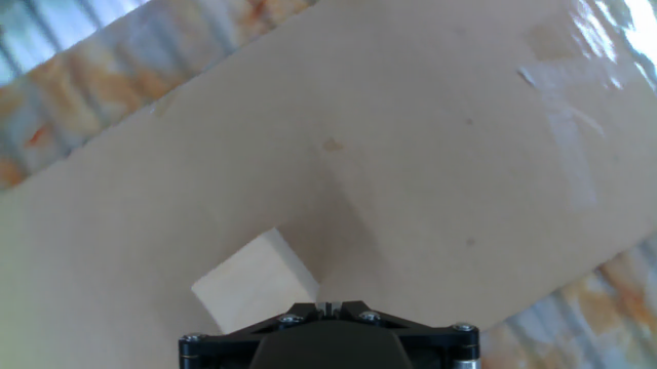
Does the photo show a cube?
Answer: yes
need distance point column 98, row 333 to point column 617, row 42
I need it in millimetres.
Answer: Best guess: 476 mm.
